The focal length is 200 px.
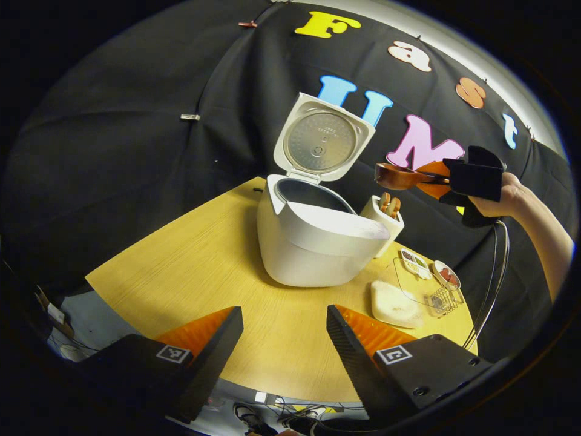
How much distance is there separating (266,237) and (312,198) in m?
0.220

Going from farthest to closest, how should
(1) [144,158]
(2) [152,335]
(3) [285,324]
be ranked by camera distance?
(1) [144,158], (3) [285,324], (2) [152,335]

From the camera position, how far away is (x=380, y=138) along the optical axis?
0.706 metres

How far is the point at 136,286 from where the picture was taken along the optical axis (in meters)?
0.230

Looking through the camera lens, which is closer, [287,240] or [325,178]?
[287,240]

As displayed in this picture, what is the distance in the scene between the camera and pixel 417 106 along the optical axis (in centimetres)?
57.7

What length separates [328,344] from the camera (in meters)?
0.276

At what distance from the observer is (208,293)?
292 mm

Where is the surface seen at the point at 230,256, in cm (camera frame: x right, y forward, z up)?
(-12.8, 39.5, -9.4)

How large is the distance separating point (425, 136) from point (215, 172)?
1014 millimetres

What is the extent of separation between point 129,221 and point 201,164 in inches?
17.86

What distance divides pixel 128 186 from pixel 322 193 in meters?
0.730

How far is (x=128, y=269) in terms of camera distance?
24.8cm

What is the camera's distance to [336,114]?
0.410 meters

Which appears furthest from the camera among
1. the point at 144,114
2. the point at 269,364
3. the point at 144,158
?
the point at 144,158

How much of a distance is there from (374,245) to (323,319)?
190mm

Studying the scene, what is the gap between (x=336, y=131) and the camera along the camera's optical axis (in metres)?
0.451

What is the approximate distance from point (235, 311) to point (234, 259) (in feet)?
0.895

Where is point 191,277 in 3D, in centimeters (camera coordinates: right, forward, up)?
(-18.1, 30.6, -12.2)

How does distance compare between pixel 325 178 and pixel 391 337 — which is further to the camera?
pixel 325 178

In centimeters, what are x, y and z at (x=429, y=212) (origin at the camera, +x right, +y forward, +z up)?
(68.8, 77.9, 3.7)

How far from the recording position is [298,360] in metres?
0.231

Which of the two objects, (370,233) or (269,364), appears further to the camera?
(370,233)
